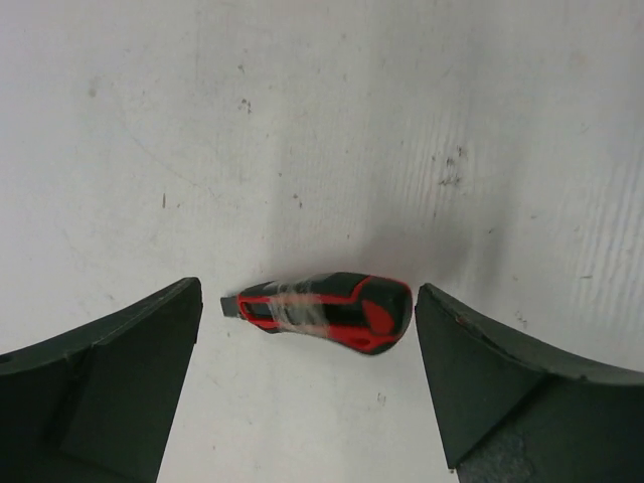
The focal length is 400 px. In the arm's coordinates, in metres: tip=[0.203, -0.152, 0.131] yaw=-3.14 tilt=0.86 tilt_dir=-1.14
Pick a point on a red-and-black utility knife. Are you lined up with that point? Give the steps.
Red-and-black utility knife: at (358, 311)
Where the gripper would land if it went straight down: (347, 273)
Gap right in the picture ≈ 0.010 m
Gap up in the picture ≈ -0.014 m
Picture right, in the arm's axes = (cos(yaw), sin(yaw)) = (cos(-3.14), sin(-3.14)) = (-1.000, -0.002)
Picture up, in the arm's axes = (-sin(yaw), cos(yaw)) = (0.002, -1.000)
Move = gap right × picture right + gap up × picture up = 0.010 × (-1.000, -0.002) + (-0.014) × (0.002, -1.000) = (-0.010, 0.014) m
Target = tip + move = (0.203, -0.152) + (-0.010, 0.014) = (0.193, -0.138) m
Length of the move = √((-0.010)² + 0.014²) = 0.017 m
Lined up (within 0.02 m)? 0.017 < 0.02, so yes
